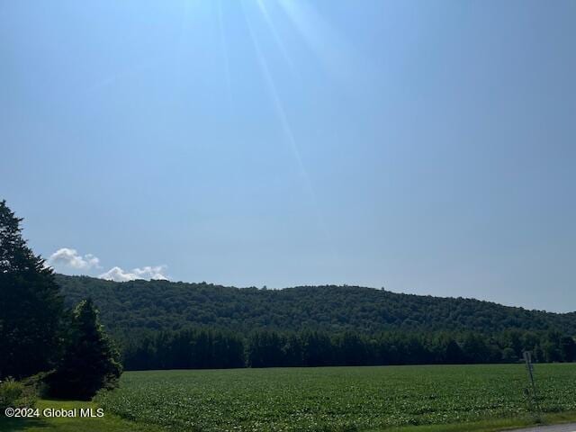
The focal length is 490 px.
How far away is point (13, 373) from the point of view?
85.1ft

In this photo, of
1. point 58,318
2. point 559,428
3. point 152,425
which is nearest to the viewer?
point 559,428

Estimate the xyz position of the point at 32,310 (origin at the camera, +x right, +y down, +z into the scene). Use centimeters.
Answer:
(-1308, 487, 2528)

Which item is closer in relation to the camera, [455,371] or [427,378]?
[427,378]

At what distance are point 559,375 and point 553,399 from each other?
2798cm

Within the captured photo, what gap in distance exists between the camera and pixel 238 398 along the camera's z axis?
34.7 m

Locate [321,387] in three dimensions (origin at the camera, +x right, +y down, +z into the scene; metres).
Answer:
(3.06, 15.52, 44.66)

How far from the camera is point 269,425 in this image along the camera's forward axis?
72.7ft

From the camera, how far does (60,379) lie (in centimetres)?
3488

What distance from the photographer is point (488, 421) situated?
20578 mm

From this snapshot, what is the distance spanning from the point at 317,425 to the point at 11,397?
13.5 m

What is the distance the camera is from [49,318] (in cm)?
2584

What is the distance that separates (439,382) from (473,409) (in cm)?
2144

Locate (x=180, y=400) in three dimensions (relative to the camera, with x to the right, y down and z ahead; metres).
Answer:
(-7.14, 12.28, 32.75)

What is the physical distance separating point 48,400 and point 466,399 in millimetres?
26281

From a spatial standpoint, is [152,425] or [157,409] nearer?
[152,425]

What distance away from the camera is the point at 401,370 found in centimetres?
7869

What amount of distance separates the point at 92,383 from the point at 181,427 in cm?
1749

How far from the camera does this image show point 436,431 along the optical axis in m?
18.6

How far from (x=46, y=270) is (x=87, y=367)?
40.9 ft

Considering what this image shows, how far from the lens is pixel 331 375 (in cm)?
6600

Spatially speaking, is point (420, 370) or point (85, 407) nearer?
point (85, 407)

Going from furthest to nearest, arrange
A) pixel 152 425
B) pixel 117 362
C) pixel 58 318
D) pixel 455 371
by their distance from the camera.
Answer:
pixel 455 371 > pixel 117 362 > pixel 58 318 > pixel 152 425
